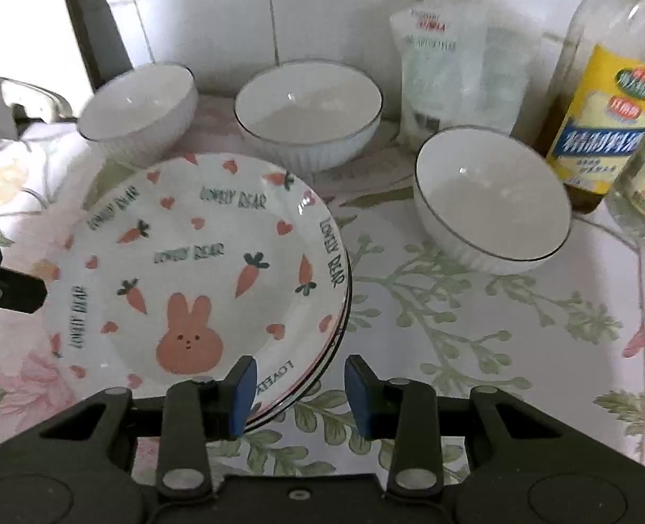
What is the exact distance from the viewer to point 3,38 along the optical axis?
0.986 feet

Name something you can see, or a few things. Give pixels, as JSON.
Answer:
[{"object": "clear bag", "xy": [453, 69]}, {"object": "oil bottle", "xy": [611, 69]}]

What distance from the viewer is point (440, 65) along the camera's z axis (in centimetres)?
26.2

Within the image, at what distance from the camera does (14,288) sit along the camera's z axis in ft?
0.43

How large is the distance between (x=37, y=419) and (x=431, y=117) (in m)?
0.38

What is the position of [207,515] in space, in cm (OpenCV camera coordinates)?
(-1.6, 3.7, 4.7)

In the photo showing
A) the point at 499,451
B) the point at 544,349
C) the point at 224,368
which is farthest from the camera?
the point at 544,349

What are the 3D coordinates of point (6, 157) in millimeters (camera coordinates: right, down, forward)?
(-397, -138, 367)

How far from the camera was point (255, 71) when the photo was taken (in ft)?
1.18

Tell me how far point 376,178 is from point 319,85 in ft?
0.33

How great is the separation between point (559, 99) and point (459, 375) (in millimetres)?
236

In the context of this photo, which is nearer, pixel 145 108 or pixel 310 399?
pixel 310 399

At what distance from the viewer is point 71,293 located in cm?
22.9

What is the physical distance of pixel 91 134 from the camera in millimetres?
301

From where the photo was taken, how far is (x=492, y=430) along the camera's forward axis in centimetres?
6.8

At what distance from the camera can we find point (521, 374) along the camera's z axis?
235 millimetres

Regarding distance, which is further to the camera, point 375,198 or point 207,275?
point 375,198

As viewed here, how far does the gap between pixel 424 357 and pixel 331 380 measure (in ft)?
0.20
